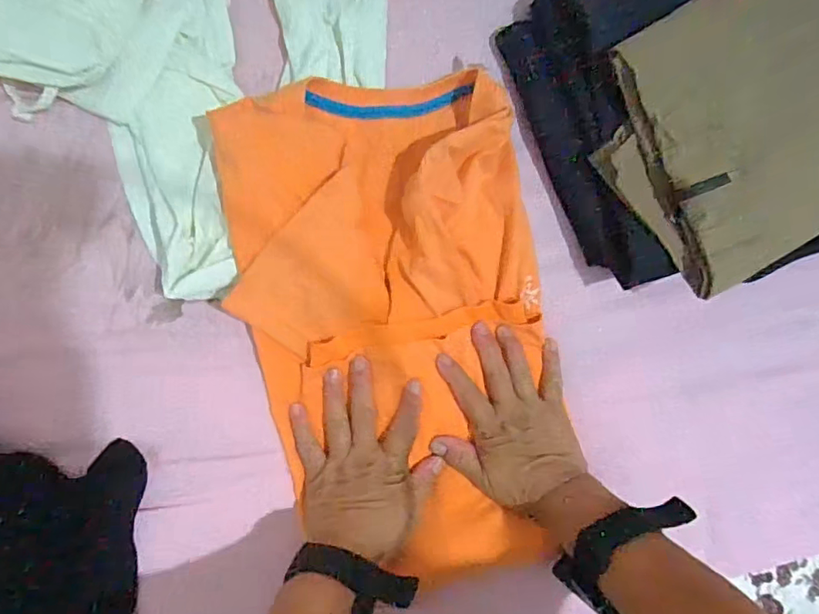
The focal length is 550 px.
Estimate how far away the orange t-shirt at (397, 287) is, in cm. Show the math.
Edge pixels: (361, 87), (407, 574)
Real size ≈ 38.7 cm
Size in the image = √((407 - 361)² + (574 - 87)²) = 489 px
Depth = focal length · real size / size in the image = 550 · 38.7 / 489 = 43.5 cm
